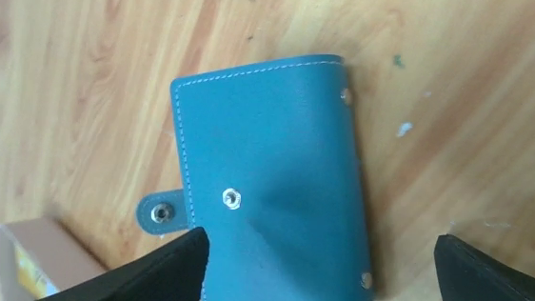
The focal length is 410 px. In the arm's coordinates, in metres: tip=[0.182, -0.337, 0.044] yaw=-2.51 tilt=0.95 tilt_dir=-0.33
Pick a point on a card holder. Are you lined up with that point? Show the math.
Card holder: pixel (270, 193)
Going straight down, the gripper lands at: (340, 236)
Offset right in the picture ≈ -0.025 m
Offset up in the picture ≈ 0.015 m
Picture right, in the arm's axes = (cos(yaw), sin(yaw)) = (cos(-2.51), sin(-2.51)) = (-0.807, -0.590)
Picture up, in the arm's axes = (-sin(yaw), cos(yaw)) = (0.590, -0.807)
Move = offset right · picture right + offset up · picture up = -0.025 · (-0.807, -0.590) + 0.015 · (0.590, -0.807) = (0.029, 0.003) m
New position = tip + move = (0.182, -0.337) + (0.029, 0.003) = (0.211, -0.334) m
Length of the move = √(0.029² + 0.003²) = 0.029 m
Lined up (within 0.02 m)? 0.029 ≥ 0.02, so no
